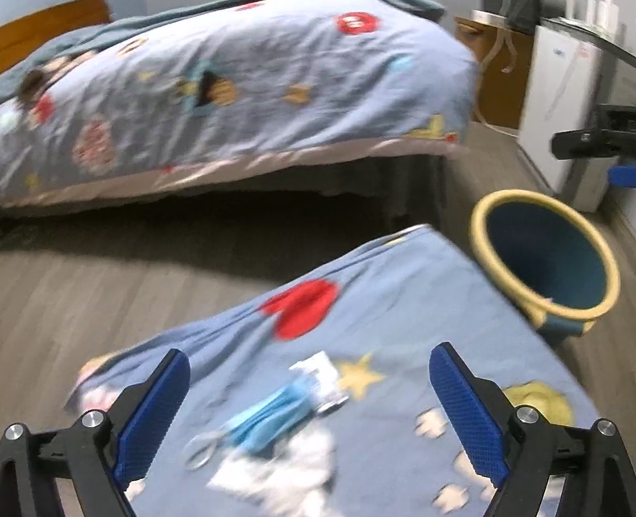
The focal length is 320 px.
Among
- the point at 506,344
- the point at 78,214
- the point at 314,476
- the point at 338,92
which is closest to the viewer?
the point at 314,476

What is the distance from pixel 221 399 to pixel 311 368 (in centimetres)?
9.8

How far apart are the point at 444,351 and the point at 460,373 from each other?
0.045ft

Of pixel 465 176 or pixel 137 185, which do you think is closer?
pixel 137 185

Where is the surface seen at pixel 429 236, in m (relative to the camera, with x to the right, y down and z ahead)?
(0.156, -0.030, 0.429)

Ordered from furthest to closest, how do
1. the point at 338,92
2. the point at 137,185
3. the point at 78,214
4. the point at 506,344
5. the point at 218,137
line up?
the point at 78,214 → the point at 137,185 → the point at 218,137 → the point at 338,92 → the point at 506,344

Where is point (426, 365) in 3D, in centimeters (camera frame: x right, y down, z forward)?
(11.3, 11.1, 30.5)

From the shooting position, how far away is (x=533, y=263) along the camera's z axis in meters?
0.52

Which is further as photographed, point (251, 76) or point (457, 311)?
point (251, 76)

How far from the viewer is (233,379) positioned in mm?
303

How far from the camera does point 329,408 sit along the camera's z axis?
28.6cm

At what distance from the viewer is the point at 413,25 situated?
0.43 meters

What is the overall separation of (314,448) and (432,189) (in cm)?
54.0

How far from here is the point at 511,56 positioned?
3.309ft

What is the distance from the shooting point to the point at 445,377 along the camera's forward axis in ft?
0.32

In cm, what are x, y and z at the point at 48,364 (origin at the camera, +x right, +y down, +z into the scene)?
(-66.3, 25.8, 54.6)

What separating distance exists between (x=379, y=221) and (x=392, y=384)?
0.57 m

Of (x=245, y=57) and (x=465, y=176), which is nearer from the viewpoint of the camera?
(x=245, y=57)

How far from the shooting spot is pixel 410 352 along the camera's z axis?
1.042 feet

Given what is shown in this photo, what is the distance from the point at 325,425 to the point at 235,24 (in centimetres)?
68.7

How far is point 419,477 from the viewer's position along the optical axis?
0.23m

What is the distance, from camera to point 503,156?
3.550ft

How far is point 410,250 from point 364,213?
17.32 inches
